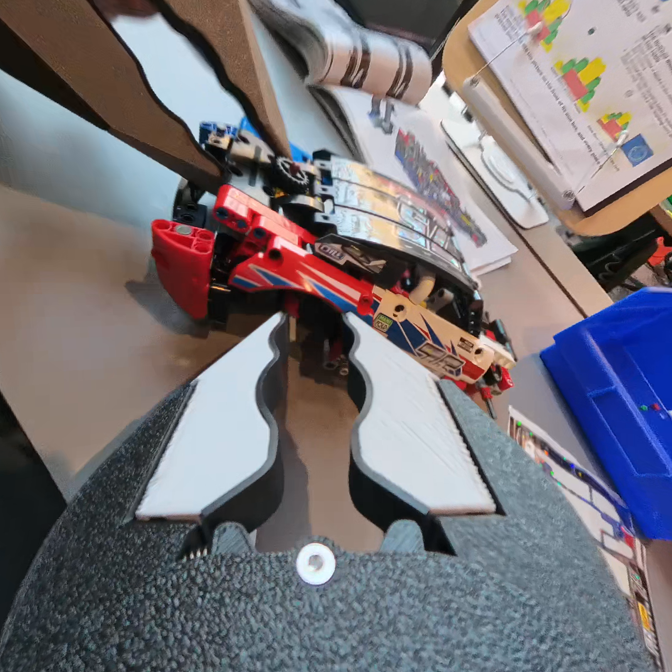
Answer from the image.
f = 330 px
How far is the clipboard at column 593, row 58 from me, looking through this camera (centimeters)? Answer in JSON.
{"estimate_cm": 43.7}
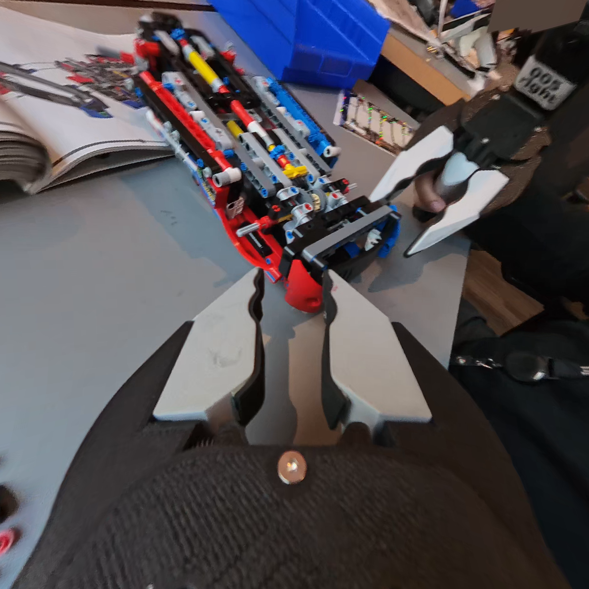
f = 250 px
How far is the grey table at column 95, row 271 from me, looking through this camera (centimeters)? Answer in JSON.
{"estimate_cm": 16.2}
